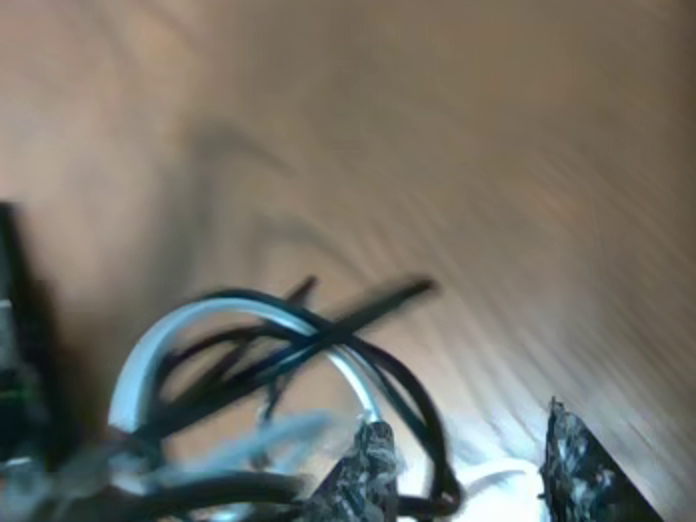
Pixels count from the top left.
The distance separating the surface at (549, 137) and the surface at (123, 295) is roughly 29 centimetres.
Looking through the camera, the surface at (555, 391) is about 24 centimetres away.
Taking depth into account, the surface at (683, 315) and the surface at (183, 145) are 33 centimetres apart.
